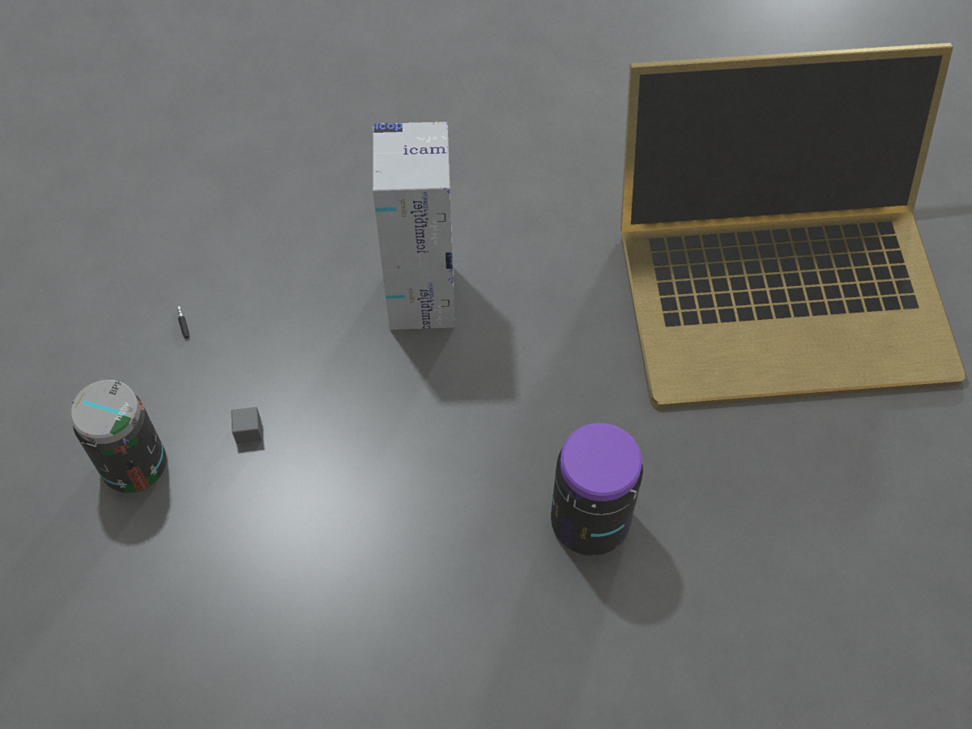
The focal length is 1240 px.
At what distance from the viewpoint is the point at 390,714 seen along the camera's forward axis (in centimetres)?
107.2

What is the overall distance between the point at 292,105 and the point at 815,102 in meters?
0.58

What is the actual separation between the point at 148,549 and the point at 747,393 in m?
0.59

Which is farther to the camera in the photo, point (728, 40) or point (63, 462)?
point (728, 40)

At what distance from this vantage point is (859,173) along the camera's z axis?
1298 millimetres

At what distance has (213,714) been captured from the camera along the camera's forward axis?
1.07 m

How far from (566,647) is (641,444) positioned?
0.22 m

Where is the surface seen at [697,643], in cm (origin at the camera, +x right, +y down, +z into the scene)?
(18.8, 24.9, 110.5)

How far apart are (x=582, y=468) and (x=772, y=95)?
0.45 metres

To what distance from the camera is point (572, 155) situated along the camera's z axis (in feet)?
4.56

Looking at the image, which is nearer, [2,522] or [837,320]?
[2,522]

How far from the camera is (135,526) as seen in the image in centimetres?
116.1

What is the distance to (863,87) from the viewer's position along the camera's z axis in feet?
4.04

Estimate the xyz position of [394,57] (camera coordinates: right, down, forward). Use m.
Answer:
(-0.108, -0.363, 1.467)

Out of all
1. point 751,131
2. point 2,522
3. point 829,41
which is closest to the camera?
point 2,522

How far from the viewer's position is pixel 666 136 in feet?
4.09

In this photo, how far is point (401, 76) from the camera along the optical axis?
145.2cm

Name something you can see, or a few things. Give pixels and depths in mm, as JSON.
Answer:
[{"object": "box", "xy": [414, 223], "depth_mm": 1120}, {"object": "plug", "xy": [183, 323], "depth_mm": 1268}]
